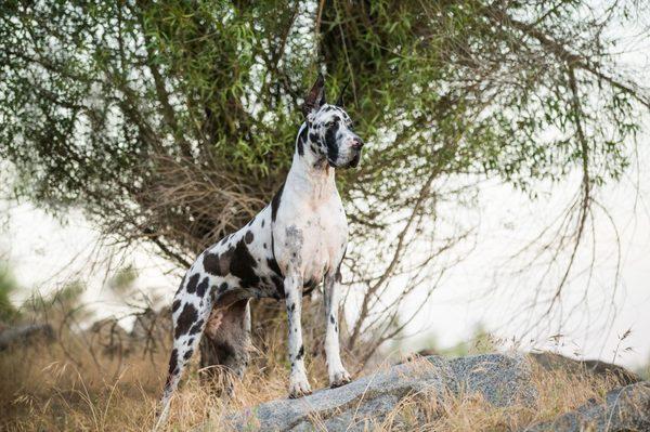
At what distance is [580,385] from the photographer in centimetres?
573

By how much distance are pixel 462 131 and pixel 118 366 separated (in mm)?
4678

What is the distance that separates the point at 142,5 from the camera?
880cm

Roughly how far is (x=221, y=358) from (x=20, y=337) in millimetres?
6015

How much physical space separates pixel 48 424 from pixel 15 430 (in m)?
0.63

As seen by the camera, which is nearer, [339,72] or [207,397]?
[207,397]

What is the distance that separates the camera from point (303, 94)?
888 centimetres

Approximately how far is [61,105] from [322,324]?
11.6ft

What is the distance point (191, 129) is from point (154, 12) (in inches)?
50.9

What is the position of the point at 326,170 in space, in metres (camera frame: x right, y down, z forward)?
(0.01, -0.29, 6.03)

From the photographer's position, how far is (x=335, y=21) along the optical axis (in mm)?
8750

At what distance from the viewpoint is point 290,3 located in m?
8.61

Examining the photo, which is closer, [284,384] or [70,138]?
[284,384]

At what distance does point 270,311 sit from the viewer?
9.33 meters

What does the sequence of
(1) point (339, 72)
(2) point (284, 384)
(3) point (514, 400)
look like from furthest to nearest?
(1) point (339, 72) → (2) point (284, 384) → (3) point (514, 400)

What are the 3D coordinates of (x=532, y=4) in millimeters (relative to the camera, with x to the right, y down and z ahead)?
(2080, -2118, 9328)

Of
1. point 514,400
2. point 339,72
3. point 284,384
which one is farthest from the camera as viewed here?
point 339,72

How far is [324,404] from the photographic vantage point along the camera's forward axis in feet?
18.2

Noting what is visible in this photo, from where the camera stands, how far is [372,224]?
9.28 metres

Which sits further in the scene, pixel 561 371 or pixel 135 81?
pixel 135 81

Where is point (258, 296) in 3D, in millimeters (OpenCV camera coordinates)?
(-474, 570, 6617)

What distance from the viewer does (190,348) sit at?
22.2ft

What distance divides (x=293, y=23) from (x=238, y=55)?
71 centimetres
